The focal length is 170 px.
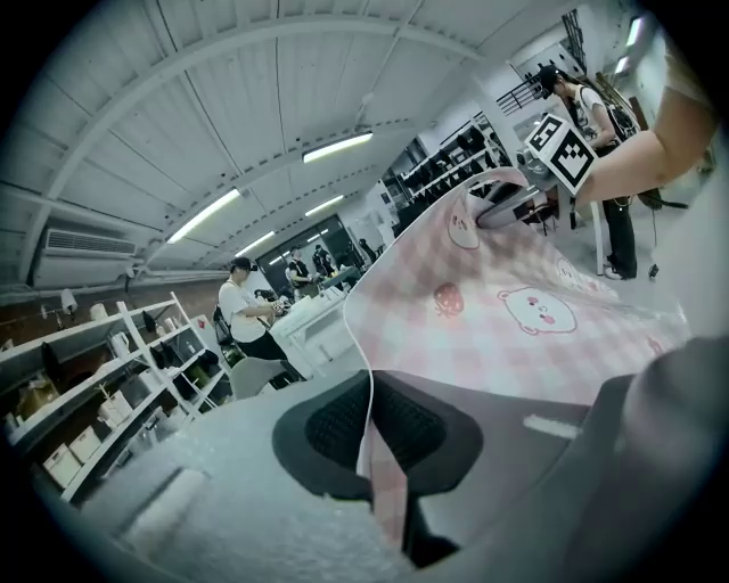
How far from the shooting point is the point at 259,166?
2031 millimetres

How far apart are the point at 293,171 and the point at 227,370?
360.7 cm

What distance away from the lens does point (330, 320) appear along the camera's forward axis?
1.62 m

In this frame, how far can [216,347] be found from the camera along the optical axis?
2193mm

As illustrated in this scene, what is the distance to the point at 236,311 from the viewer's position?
1.36 m

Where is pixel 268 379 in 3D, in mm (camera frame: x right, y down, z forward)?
(-776, 741, 1147)

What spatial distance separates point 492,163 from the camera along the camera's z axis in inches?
69.24

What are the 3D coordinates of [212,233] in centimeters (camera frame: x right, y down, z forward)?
(-323.4, -109.8, 279.7)

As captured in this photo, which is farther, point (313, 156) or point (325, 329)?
point (313, 156)

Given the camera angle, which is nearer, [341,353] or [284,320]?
[284,320]

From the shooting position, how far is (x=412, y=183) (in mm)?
3312

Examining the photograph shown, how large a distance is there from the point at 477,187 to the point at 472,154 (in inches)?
20.60

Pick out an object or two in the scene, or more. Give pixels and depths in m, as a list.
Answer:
- white table (305,326): 1.296 m

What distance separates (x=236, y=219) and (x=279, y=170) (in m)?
1.68

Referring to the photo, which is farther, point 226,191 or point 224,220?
point 224,220

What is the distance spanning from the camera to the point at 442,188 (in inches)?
111.18

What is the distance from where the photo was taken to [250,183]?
6.646ft

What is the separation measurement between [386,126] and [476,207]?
12.438ft
